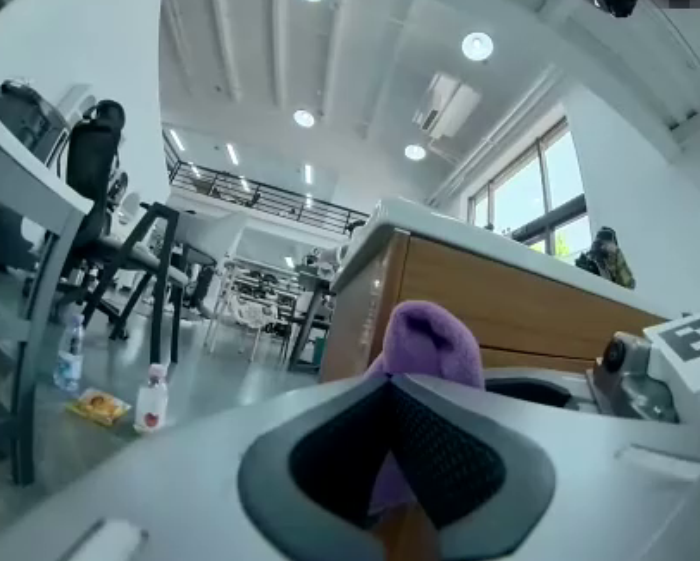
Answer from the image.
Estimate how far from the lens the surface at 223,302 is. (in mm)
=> 1965 millimeters
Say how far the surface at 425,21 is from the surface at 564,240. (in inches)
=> 159 inches
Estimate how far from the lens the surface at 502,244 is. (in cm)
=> 20 centimeters
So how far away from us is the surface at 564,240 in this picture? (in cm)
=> 305 centimeters
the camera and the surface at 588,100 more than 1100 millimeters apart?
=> yes
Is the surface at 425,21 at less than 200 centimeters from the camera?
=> no
